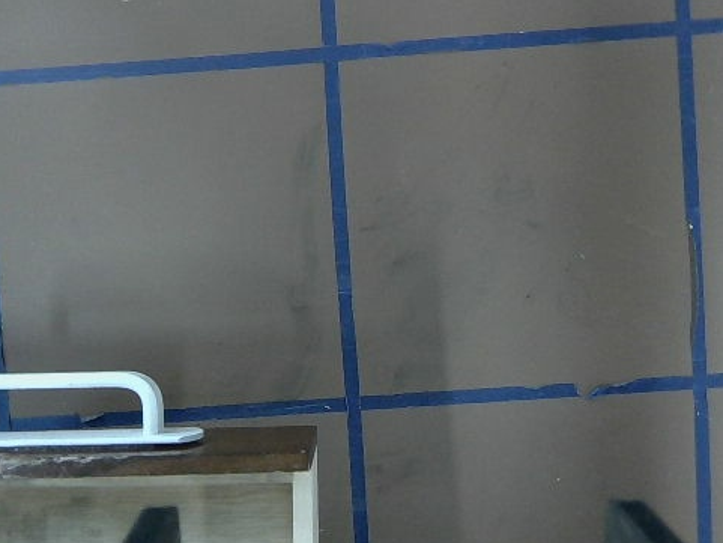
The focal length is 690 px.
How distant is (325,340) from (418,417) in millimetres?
84

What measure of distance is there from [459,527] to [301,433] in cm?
18.5

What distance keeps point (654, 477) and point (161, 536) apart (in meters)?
0.44

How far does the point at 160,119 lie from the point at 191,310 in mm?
132

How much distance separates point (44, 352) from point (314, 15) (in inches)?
11.69

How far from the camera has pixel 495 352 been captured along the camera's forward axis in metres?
0.48

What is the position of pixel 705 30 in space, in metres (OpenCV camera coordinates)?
(0.231, -0.162, 0.469)

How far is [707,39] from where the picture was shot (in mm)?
469

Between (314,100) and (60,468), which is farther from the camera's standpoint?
(314,100)

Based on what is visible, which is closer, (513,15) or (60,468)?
(60,468)

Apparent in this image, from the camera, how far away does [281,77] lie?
466mm

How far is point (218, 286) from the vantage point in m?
0.48

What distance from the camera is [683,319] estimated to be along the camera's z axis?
483mm

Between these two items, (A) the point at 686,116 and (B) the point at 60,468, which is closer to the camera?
(B) the point at 60,468

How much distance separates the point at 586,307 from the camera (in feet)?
1.58

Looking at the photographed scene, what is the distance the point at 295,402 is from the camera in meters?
0.48

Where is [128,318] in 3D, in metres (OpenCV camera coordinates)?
(-0.161, 0.032, 0.477)

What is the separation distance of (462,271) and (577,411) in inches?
4.95

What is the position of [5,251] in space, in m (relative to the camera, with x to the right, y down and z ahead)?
(-0.246, -0.013, 0.472)

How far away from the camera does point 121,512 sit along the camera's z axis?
37.0 cm

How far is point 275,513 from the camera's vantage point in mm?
371
